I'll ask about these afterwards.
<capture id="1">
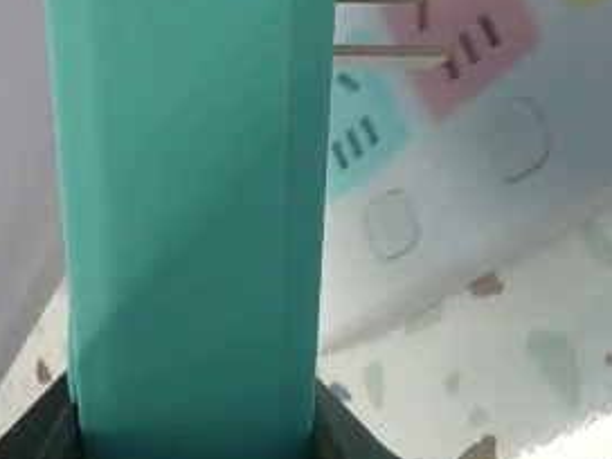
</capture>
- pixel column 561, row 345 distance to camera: 9.2 in
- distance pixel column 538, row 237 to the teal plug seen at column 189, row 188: 5.3 in
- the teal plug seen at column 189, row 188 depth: 3.9 in
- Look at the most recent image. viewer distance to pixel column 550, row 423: 9.3 in
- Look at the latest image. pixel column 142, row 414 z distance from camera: 4.3 in
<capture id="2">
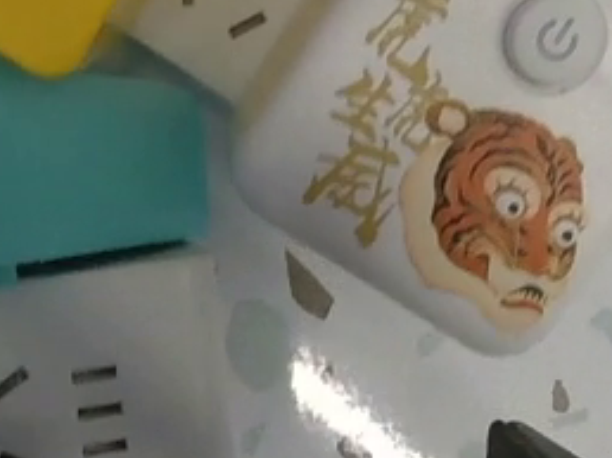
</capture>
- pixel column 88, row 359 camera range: 6.0 in
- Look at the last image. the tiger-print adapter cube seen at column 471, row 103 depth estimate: 5.2 in
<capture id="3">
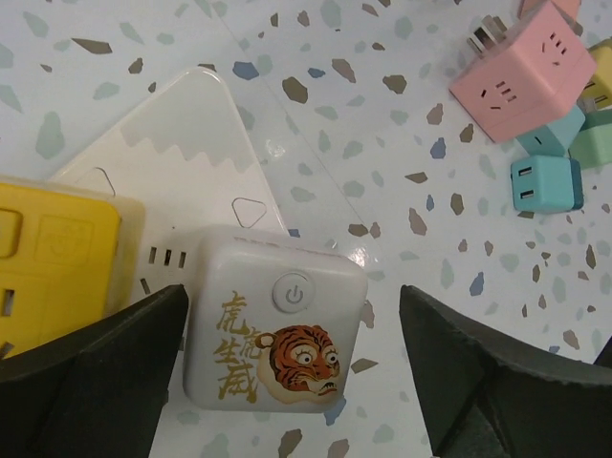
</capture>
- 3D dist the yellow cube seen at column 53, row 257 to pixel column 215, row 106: 3.8 in
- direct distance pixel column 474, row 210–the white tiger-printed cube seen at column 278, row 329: 8.2 in
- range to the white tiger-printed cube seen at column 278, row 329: 4.7 in
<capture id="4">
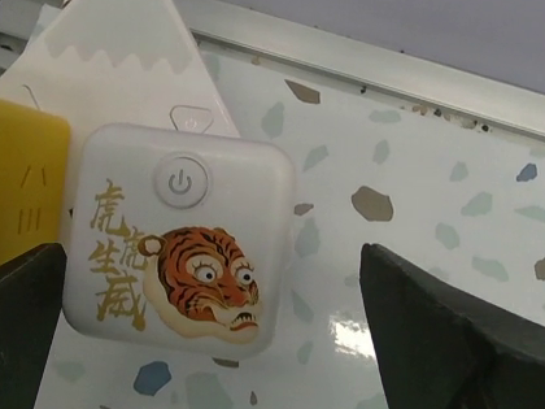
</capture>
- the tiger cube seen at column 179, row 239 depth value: 5.0 in
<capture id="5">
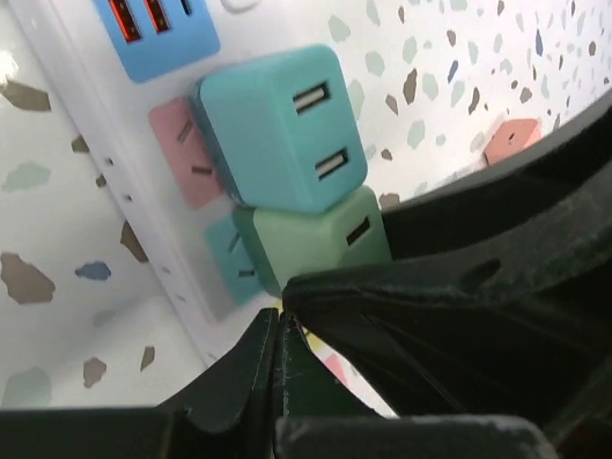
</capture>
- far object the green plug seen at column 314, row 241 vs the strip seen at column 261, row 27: the strip
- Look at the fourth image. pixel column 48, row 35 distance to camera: 7.2 in
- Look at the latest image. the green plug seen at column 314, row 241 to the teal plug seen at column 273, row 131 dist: 1.3 in
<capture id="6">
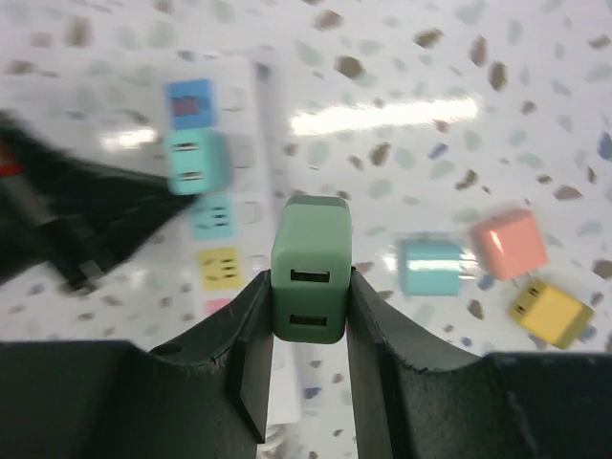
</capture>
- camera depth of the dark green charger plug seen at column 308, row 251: 4.6 in
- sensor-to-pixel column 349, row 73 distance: 11.5 in
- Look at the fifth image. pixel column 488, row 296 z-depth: 3.1 in
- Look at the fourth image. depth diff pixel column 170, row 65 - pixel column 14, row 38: -2.4 in
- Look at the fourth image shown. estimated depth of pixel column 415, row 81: 9.3 in
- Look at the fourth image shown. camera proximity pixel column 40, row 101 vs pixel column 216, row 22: pixel column 40, row 101
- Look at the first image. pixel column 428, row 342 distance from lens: 10.4 in
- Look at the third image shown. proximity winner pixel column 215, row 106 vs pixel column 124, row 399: pixel column 124, row 399
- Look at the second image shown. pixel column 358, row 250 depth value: 5.4 in
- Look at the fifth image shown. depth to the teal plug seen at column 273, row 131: 4.5 in
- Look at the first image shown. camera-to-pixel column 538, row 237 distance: 8.5 in
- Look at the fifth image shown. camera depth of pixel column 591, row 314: 2.9 in
